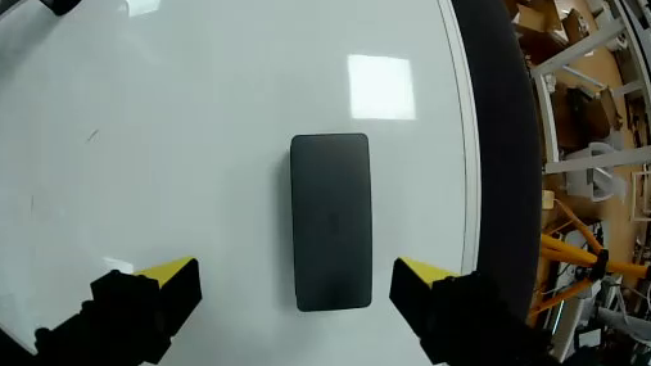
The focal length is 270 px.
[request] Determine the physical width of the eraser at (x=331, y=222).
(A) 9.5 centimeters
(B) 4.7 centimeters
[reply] B
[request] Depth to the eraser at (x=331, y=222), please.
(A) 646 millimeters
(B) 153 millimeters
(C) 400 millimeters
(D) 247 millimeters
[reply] B
